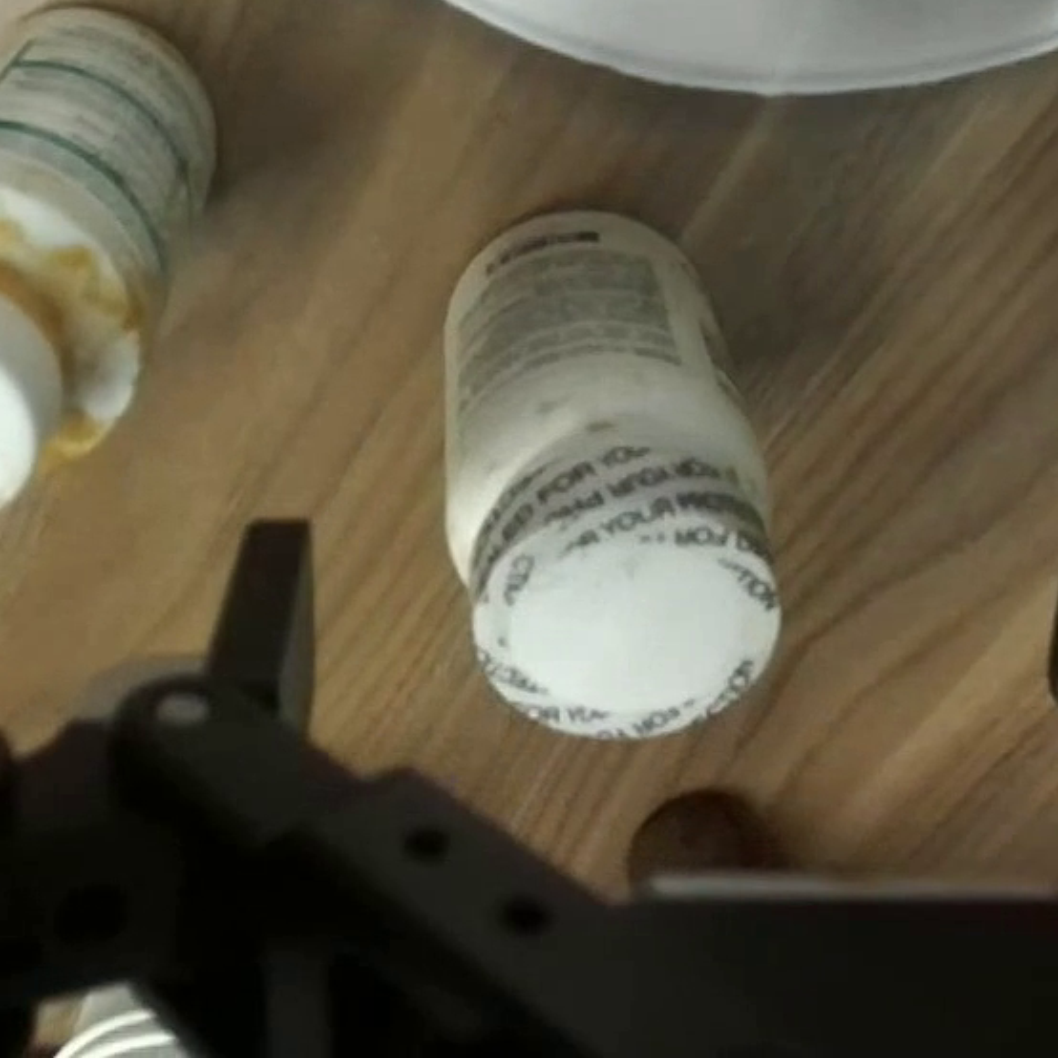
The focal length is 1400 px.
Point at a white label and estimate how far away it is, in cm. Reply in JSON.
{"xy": [92, 105], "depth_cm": 18.8}
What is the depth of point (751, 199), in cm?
23.9
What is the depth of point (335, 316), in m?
0.251
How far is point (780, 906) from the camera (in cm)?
9.6
